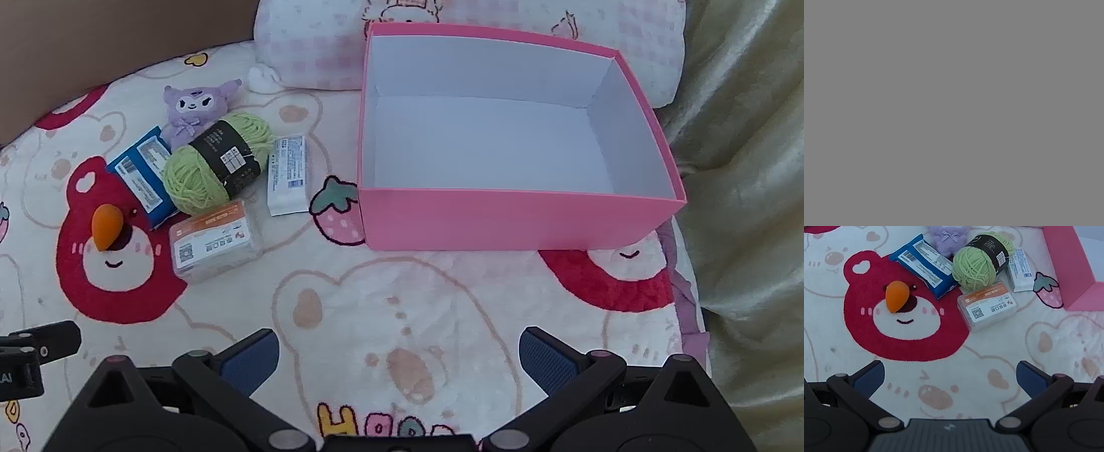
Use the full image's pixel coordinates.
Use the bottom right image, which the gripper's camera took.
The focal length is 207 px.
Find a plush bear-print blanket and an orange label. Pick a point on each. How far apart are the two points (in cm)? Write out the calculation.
Plush bear-print blanket: pixel (808, 298), depth ~ 35.4 cm
Orange label: pixel (987, 307), depth ~ 32.1 cm
Difference in the image plane ~ 34.9 cm
Depth difference = 35.4 - 32.1 = 3.3 cm
Total distance = sqrt(difference in the image plane**2 + depth difference**2) = sqrt(34.9**2 + 3.3**2) = 35.1 cm
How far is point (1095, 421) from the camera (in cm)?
5.1
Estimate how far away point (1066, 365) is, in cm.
30.4
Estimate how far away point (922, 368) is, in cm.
30.8
